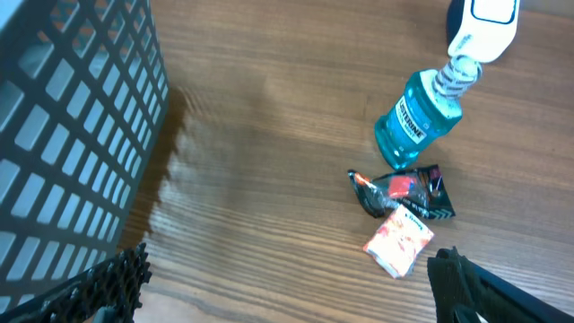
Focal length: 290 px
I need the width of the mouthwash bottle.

approx. 6.4 centimeters

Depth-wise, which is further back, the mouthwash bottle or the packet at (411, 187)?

the packet

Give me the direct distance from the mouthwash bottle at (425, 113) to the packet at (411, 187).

approx. 10.9 centimeters

